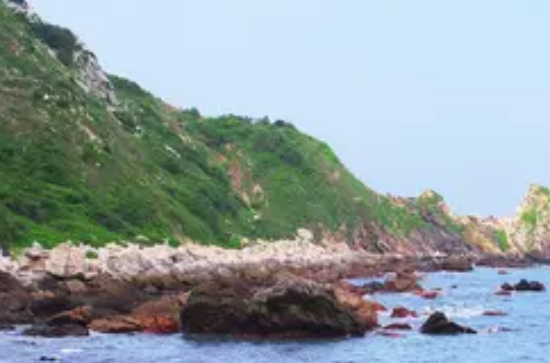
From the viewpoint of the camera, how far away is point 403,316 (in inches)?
2201

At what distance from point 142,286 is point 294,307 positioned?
15.8 meters

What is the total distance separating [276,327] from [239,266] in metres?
31.0

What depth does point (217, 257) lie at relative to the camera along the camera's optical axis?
261 ft

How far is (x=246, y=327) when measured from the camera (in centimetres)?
4619

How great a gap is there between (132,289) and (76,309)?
9.77m

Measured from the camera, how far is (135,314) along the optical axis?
47.6 m

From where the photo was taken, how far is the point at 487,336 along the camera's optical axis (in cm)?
4750

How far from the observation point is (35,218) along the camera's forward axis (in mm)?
70404

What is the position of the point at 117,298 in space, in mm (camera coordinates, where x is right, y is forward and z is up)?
(-8063, 51746, -6126)

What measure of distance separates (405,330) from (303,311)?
7.03 metres

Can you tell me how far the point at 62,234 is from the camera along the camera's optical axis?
67947 mm

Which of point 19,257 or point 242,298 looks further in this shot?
point 19,257

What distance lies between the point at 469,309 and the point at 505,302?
9.19 metres

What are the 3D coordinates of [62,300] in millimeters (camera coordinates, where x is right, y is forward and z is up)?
(-10054, 48307, -5795)

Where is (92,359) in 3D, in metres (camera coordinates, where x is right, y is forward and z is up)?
(-6.51, 35.94, -6.47)

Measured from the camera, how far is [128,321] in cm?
4663

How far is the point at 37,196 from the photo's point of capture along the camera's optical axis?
7423 centimetres

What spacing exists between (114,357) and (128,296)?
52.8 ft

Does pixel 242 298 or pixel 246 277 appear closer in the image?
pixel 242 298
